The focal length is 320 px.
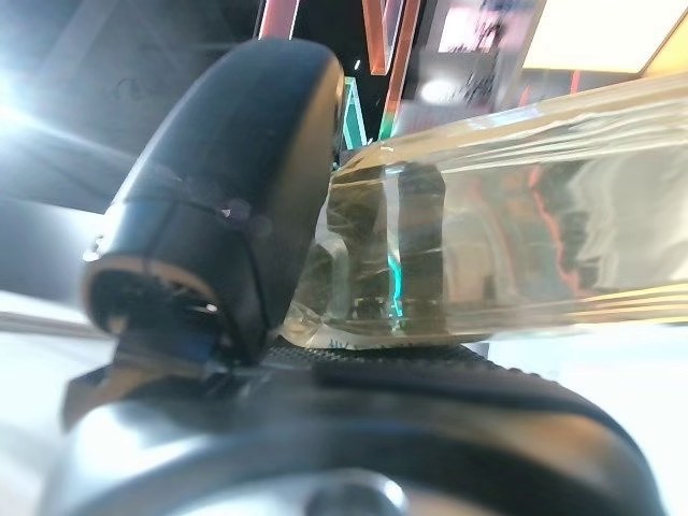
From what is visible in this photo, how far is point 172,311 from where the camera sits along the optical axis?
0.056 meters

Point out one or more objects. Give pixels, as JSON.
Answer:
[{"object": "bottle", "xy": [515, 226]}]

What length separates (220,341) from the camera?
0.184 feet
